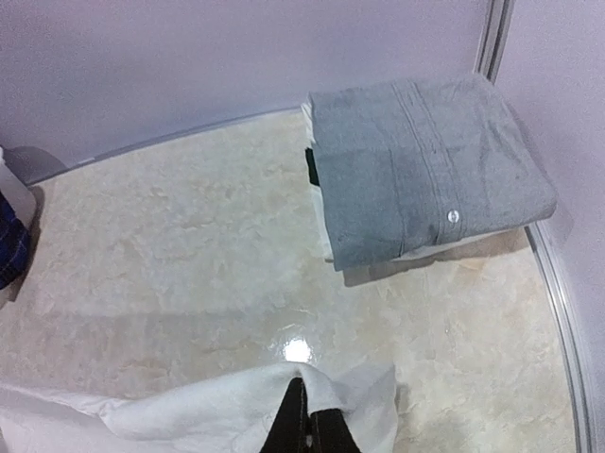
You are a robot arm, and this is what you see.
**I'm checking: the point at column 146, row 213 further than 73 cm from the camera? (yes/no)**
No.

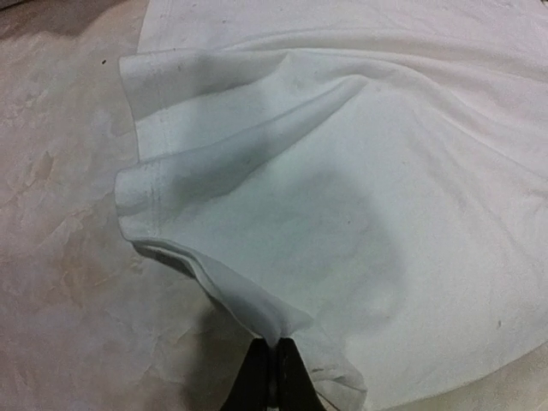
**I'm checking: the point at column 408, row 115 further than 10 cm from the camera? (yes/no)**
Yes.

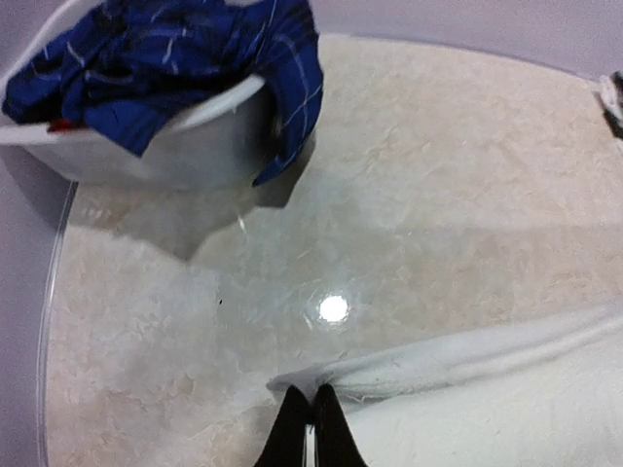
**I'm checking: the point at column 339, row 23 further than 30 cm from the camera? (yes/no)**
Yes.

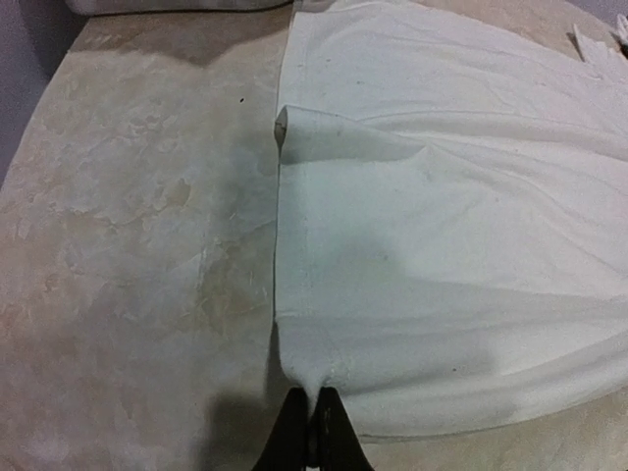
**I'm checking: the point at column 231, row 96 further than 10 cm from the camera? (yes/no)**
Yes.

